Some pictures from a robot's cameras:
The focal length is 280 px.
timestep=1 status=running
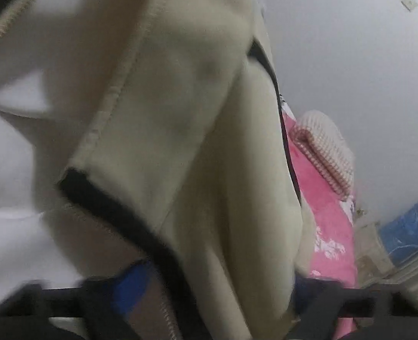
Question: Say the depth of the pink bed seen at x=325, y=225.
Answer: roughly 53 cm

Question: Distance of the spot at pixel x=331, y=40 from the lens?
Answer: roughly 135 cm

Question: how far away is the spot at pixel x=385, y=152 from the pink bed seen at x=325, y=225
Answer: roughly 115 cm

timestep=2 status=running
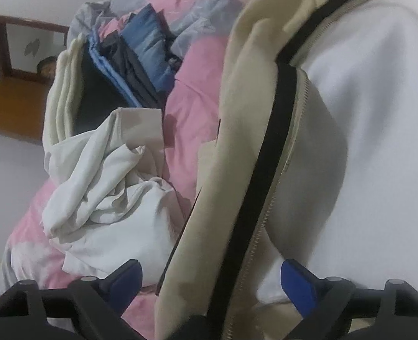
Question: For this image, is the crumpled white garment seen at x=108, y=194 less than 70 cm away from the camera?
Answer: yes

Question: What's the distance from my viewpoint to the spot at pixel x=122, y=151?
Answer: roughly 38 cm

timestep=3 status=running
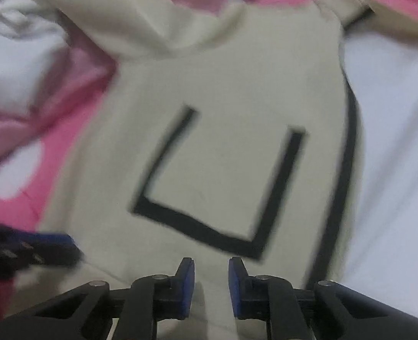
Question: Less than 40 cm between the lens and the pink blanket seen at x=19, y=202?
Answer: yes

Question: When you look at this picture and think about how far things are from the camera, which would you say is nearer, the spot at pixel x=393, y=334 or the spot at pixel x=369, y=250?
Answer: the spot at pixel x=393, y=334

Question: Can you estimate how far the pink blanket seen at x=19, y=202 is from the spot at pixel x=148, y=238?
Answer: roughly 18 cm

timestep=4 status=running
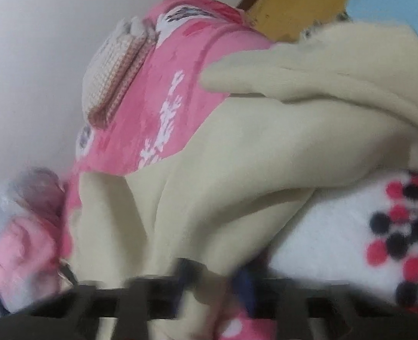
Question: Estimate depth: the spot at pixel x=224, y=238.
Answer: roughly 14 cm

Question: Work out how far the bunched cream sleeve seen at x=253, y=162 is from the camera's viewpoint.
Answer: roughly 13 cm

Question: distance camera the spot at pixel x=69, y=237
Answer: roughly 61 cm

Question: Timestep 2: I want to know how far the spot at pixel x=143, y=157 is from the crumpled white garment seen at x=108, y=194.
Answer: roughly 8 cm

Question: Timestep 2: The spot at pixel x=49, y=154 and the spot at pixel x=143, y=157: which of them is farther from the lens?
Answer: the spot at pixel x=49, y=154

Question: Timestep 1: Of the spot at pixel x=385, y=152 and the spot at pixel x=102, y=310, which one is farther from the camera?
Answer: the spot at pixel x=385, y=152

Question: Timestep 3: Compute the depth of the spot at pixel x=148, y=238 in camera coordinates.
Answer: roughly 21 cm

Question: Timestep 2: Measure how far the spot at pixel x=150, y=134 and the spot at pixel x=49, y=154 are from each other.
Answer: roughly 22 cm

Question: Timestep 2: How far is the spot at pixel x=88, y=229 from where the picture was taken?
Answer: roughly 44 cm

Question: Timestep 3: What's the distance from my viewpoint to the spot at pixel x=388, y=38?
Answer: roughly 31 cm

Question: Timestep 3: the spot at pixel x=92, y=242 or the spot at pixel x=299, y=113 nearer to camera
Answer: the spot at pixel x=92, y=242

